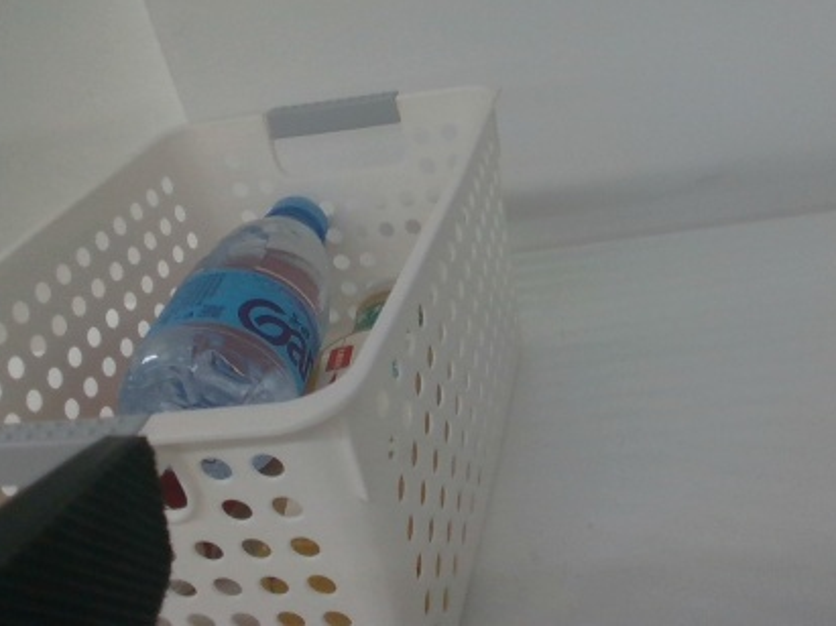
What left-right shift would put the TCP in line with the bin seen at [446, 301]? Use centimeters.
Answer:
1.8 cm to the left
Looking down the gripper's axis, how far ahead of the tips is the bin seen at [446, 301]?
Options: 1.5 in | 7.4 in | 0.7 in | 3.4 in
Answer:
7.4 in
